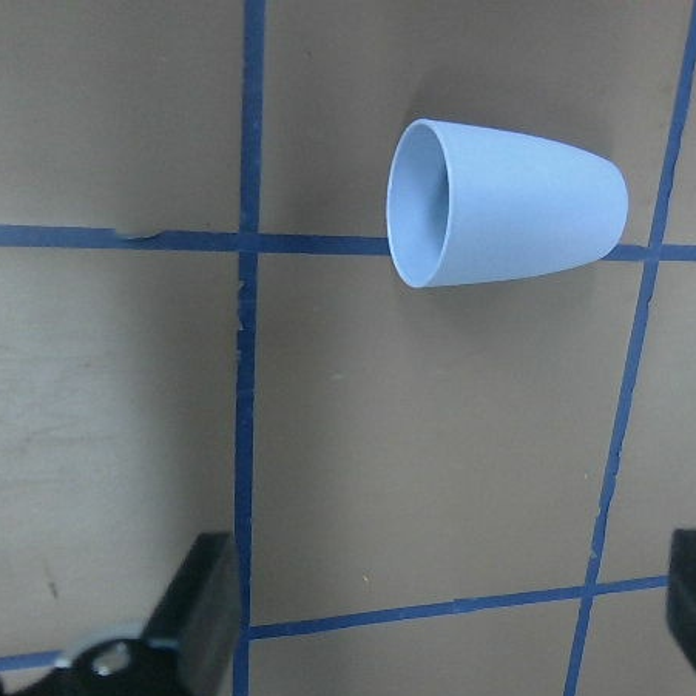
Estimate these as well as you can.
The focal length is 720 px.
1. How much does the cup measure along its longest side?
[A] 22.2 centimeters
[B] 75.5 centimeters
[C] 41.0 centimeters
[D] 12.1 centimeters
D
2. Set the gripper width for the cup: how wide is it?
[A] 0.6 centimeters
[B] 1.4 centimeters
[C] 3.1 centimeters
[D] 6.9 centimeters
D
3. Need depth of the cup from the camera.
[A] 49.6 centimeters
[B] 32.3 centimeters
B
